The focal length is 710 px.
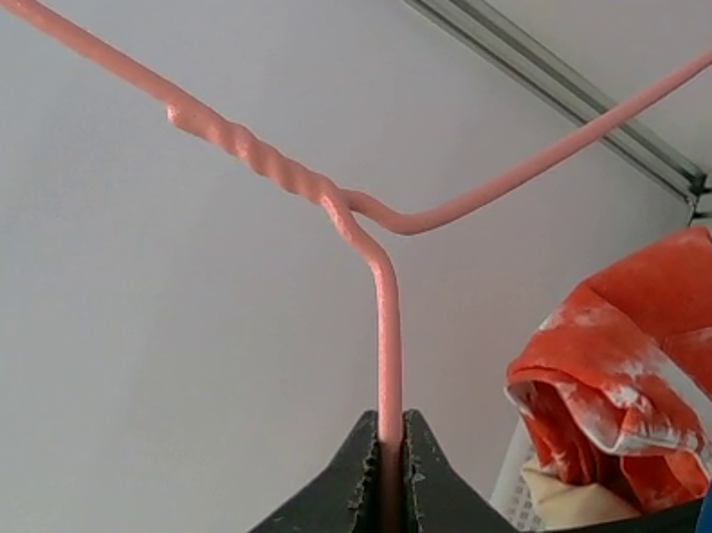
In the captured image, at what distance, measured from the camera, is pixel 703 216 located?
734 mm

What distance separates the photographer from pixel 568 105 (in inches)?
27.60

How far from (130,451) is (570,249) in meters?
0.465

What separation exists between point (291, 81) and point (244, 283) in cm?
17.3

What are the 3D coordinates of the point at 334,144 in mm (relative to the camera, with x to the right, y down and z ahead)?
(-17, -104, 623)

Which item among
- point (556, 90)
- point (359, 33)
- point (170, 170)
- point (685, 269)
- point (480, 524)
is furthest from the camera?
point (556, 90)

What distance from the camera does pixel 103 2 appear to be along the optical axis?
551mm

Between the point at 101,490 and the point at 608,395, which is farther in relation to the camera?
the point at 101,490

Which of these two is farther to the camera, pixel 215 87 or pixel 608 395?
pixel 215 87

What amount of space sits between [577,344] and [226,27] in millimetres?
373

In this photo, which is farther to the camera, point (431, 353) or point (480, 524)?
point (431, 353)

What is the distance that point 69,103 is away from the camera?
0.542 metres

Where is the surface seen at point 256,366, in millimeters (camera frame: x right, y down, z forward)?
(-82, 85, 597)

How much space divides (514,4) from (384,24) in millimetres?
115

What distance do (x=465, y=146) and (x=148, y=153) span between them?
0.940 ft

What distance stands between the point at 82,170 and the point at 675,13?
1.536 feet

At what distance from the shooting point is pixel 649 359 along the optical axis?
41.9cm

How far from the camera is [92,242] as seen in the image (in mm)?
548

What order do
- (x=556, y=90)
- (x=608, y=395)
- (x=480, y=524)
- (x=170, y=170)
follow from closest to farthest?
(x=480, y=524) < (x=608, y=395) < (x=170, y=170) < (x=556, y=90)

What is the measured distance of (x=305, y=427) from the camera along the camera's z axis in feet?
2.015

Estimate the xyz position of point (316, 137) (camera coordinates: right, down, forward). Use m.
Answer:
(-0.032, -0.108, 0.616)

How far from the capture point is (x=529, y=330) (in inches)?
27.86

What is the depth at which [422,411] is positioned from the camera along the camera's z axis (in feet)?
2.168
